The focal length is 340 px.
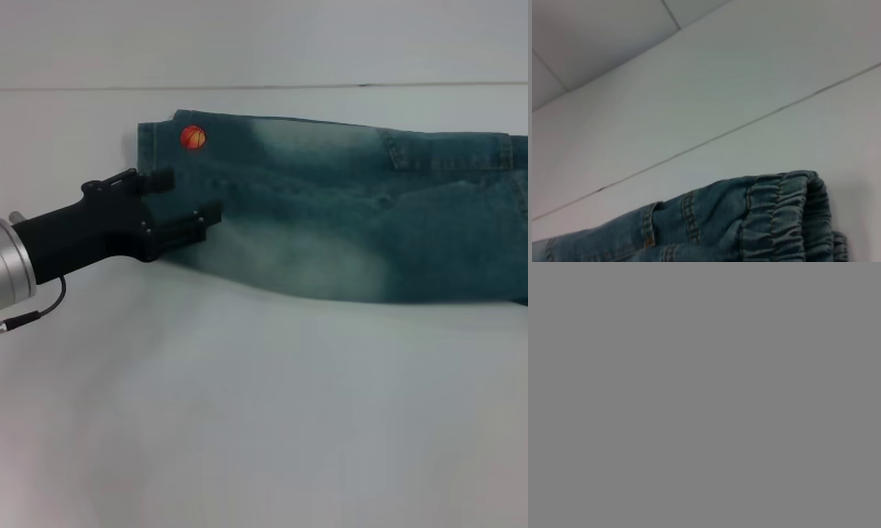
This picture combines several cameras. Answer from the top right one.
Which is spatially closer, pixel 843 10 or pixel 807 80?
pixel 807 80

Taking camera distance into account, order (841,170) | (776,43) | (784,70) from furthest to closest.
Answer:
(776,43) → (784,70) → (841,170)

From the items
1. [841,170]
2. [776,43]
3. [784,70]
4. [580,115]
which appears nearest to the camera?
[841,170]

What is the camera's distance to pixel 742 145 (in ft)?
1.21

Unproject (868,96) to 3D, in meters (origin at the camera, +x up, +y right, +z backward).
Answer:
(0.033, 0.155, -0.328)

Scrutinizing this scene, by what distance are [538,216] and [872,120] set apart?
0.44m

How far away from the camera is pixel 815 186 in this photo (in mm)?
259

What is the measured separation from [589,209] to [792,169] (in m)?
0.26

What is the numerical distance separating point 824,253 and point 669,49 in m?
0.70

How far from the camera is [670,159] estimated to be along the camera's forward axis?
0.43m

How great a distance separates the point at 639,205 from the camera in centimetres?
37.8

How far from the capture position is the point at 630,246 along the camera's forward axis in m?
0.30

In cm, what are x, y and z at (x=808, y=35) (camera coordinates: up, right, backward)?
(13.9, 14.9, -49.7)

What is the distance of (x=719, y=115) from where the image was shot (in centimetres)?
44.9

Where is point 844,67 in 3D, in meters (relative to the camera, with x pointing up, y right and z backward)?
(0.072, 0.155, -0.385)

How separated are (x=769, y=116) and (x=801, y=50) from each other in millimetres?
140

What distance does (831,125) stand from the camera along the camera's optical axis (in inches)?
12.71

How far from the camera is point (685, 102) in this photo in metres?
0.54

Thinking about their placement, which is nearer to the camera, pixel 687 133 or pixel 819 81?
pixel 819 81

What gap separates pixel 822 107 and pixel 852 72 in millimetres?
60

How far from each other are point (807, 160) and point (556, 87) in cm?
87.4

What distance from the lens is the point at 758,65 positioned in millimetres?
505

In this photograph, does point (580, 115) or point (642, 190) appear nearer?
point (642, 190)
